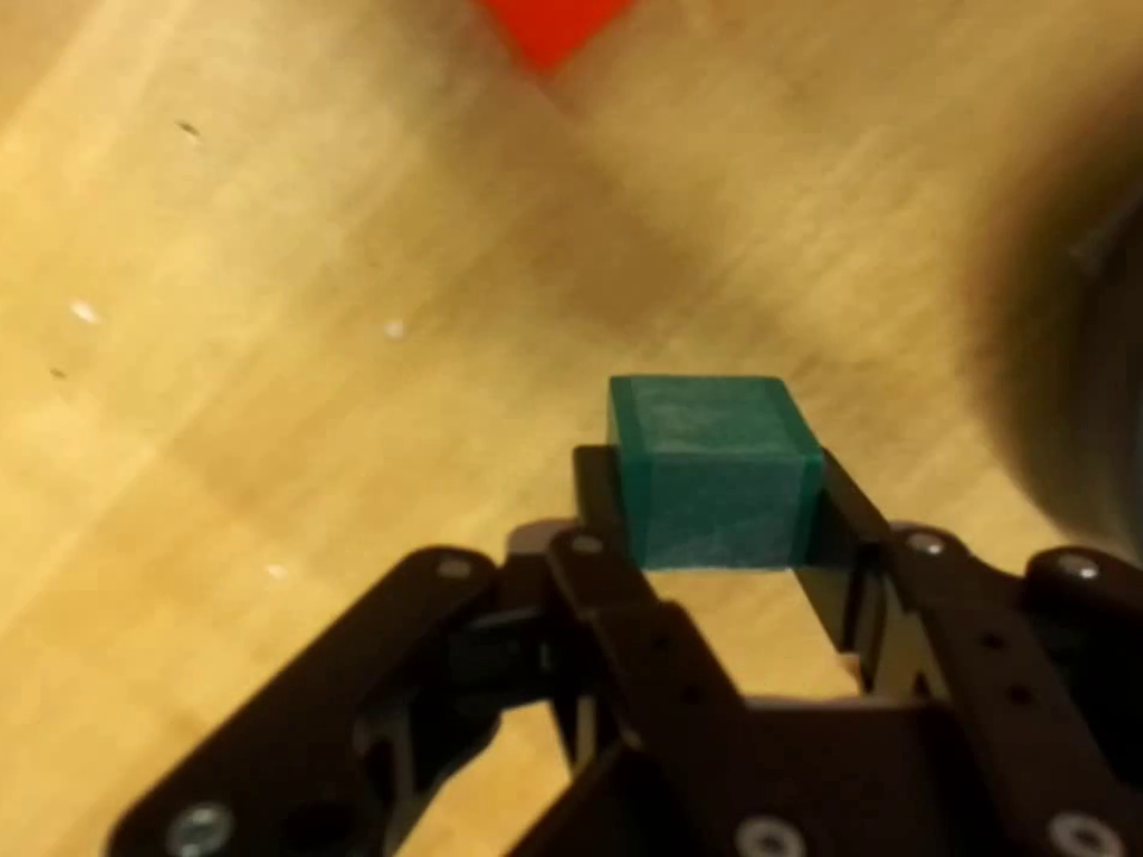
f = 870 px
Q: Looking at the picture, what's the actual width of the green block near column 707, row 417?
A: 0.035 metres.
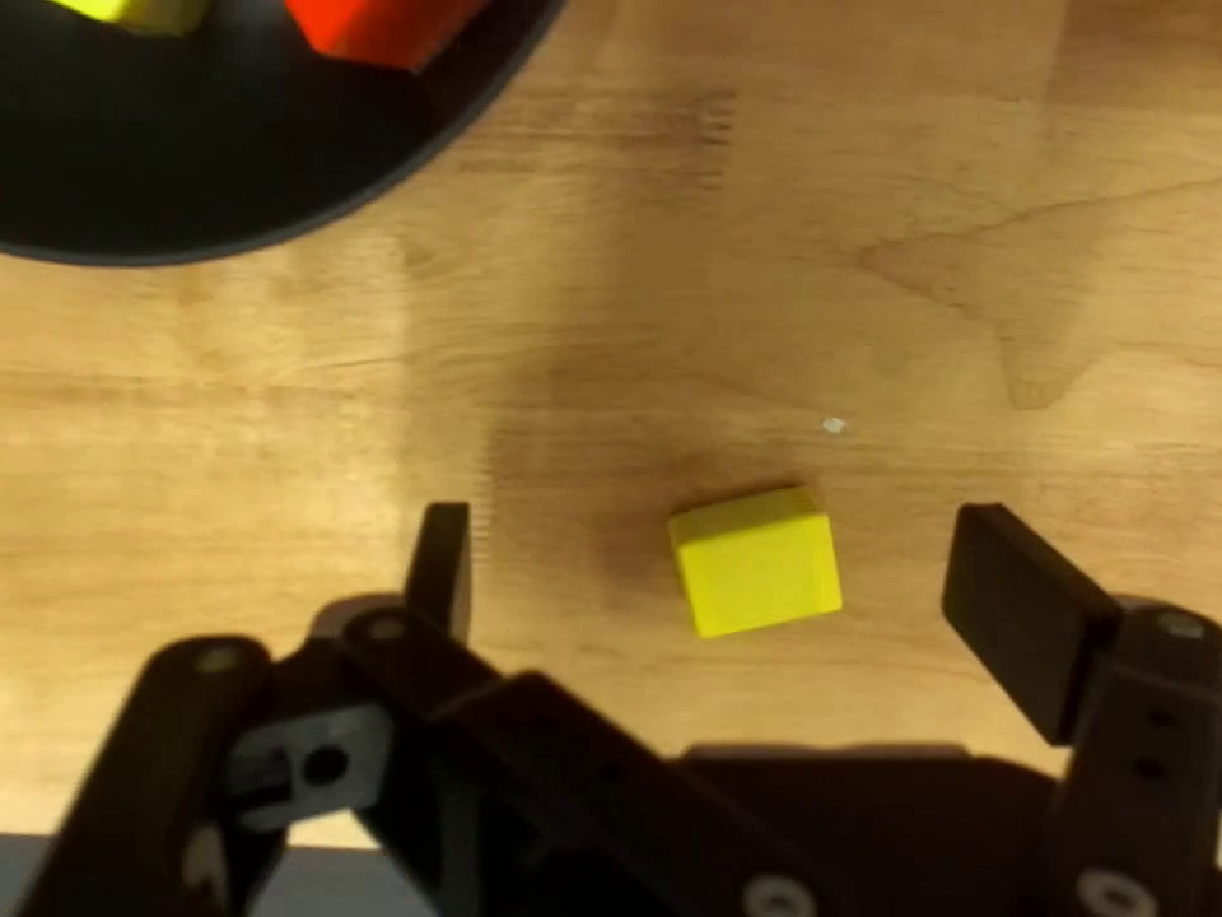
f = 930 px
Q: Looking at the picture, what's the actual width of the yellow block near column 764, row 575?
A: 0.038 metres.
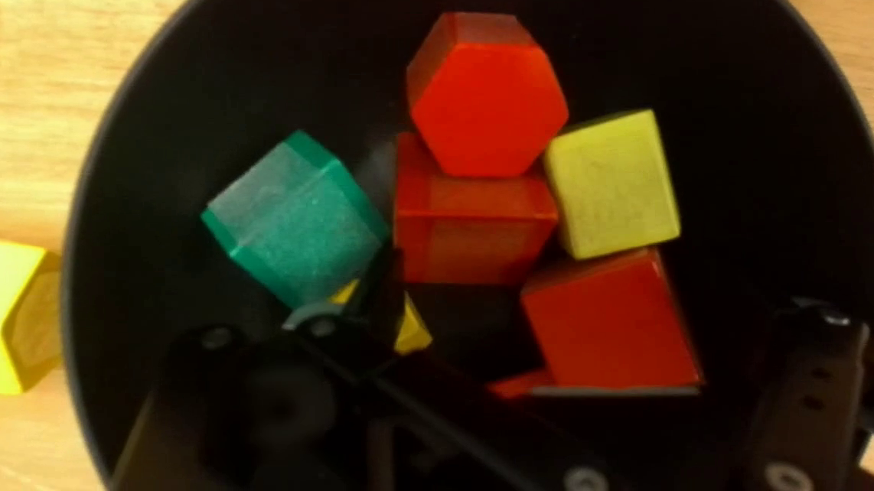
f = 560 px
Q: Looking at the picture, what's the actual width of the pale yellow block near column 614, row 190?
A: 0.028 metres.
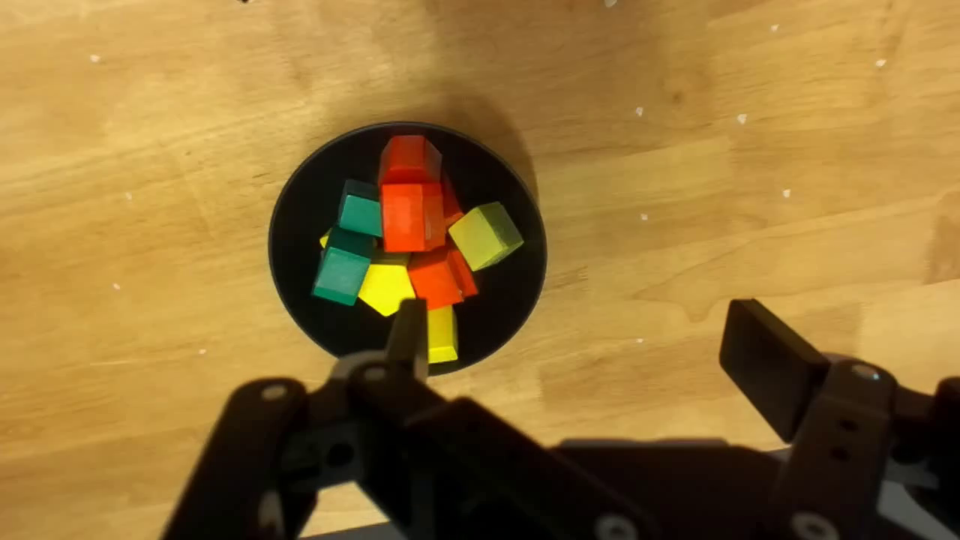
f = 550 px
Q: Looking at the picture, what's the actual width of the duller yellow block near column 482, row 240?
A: 0.040 metres.
